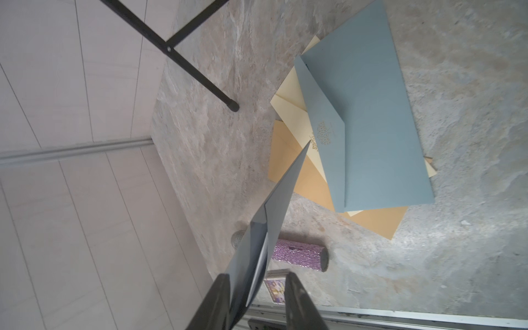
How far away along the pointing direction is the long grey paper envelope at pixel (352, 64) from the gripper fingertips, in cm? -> 20
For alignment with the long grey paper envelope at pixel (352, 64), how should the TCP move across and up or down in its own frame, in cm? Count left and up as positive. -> -12, 10
